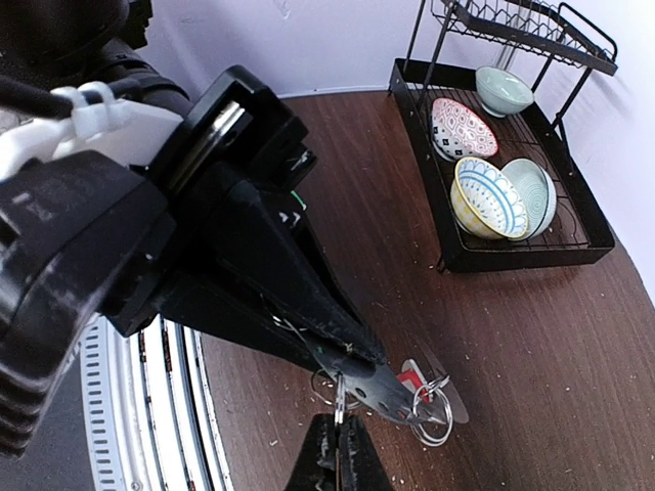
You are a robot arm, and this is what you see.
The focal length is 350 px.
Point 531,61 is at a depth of 24.1 inches.
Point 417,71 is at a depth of 22.9 inches.
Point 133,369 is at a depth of 12.6 inches.
